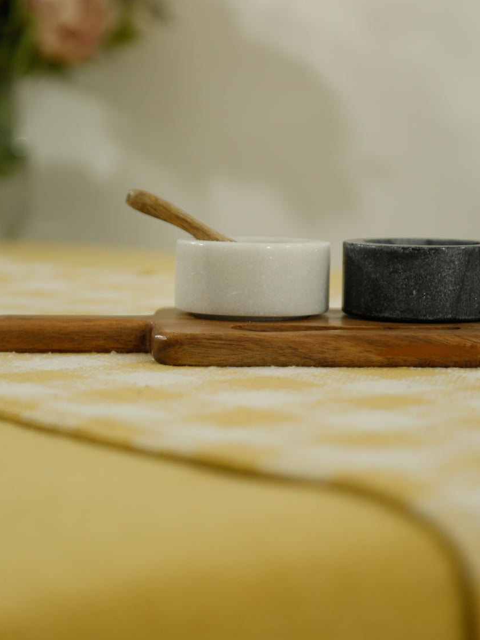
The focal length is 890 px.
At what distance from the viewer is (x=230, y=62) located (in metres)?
1.82

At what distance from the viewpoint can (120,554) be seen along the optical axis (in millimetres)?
317

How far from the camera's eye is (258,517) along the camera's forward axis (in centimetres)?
32

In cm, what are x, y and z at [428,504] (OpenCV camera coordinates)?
(6, 6, 30)

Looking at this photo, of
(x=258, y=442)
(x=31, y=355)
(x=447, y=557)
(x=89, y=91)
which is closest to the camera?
(x=447, y=557)

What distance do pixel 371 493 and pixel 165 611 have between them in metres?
0.08

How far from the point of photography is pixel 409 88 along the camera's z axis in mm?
1640

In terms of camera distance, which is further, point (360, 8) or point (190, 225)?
point (360, 8)

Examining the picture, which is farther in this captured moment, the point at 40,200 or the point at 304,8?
the point at 40,200

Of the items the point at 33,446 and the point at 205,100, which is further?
the point at 205,100

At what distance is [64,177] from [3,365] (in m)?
1.62

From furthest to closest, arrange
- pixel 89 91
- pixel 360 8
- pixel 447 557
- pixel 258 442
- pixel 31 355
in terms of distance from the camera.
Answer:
pixel 89 91, pixel 360 8, pixel 31 355, pixel 258 442, pixel 447 557

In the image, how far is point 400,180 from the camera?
5.50 ft

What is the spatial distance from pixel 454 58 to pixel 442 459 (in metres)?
1.37

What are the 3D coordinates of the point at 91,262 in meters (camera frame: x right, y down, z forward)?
(-0.23, -0.09, 1.39)

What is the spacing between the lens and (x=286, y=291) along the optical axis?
0.64 m

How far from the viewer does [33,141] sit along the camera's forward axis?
2.20m

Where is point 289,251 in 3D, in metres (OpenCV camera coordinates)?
(0.04, -0.05, 0.64)

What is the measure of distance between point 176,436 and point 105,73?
5.75ft

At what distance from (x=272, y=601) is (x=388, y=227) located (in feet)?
4.80

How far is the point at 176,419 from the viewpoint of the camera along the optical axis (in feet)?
1.39

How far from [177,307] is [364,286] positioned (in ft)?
0.46

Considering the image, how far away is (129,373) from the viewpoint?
0.55 metres
